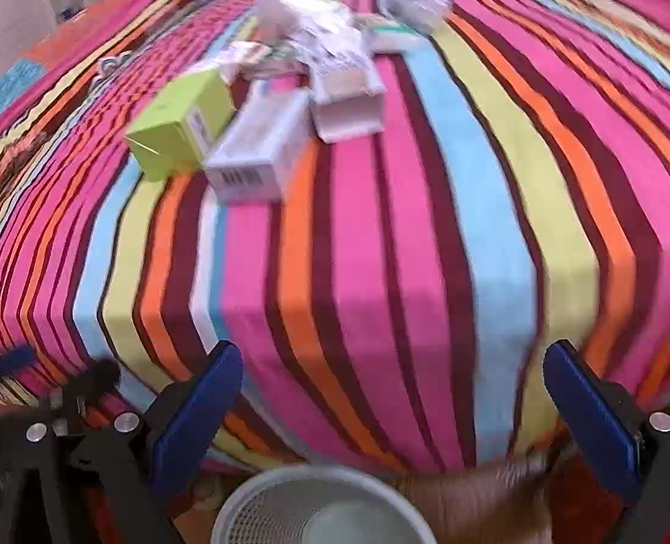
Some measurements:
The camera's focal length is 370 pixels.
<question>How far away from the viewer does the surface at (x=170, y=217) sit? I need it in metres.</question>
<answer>0.238 metres</answer>
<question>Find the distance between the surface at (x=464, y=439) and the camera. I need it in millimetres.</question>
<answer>280 millimetres</answer>
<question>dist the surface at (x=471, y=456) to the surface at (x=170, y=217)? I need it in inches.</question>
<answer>13.3 inches</answer>
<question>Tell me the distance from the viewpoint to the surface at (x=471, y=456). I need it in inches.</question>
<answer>12.5 inches</answer>
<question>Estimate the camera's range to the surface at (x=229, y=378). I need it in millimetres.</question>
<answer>109 millimetres</answer>
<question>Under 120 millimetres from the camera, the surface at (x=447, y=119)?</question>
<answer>nope</answer>
